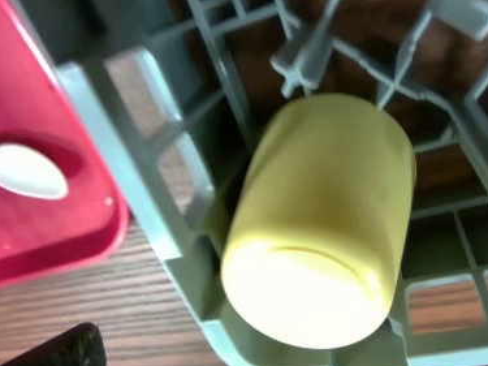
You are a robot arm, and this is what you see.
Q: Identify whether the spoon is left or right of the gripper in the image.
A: left
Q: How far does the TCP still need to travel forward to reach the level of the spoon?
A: 15.1 cm
